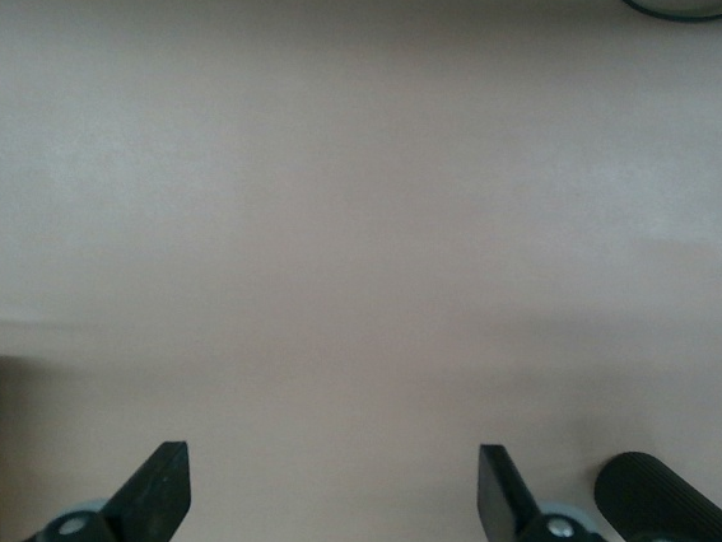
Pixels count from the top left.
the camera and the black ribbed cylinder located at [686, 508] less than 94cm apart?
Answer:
yes
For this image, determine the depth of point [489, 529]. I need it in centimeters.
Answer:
Approximately 13.3cm.
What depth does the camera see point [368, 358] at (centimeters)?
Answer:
It's about 55.8cm away.
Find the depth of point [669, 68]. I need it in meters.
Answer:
The camera is 0.532m from point [669, 68].
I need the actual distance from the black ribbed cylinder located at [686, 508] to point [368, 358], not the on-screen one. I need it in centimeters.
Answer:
About 34.4cm, straight-line.
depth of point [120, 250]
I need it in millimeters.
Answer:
I'd say 541mm.
